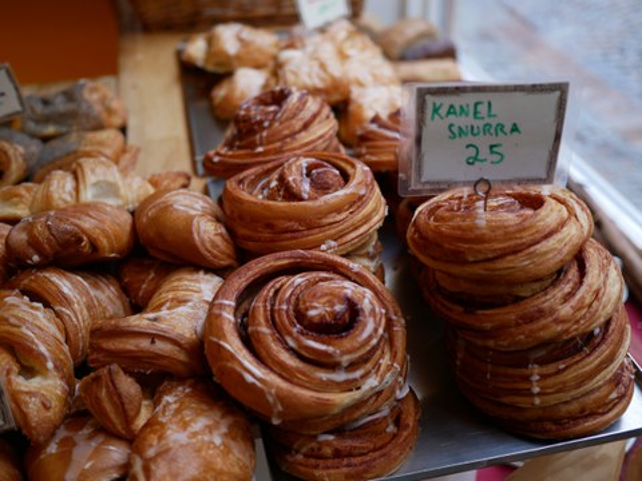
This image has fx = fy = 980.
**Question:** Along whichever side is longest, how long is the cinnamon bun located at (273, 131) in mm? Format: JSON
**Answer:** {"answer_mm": 109}

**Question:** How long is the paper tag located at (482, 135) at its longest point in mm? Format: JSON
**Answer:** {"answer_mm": 102}

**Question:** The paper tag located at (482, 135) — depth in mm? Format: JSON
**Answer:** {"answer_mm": 606}

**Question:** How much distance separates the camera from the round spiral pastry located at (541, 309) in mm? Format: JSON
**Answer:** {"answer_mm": 587}

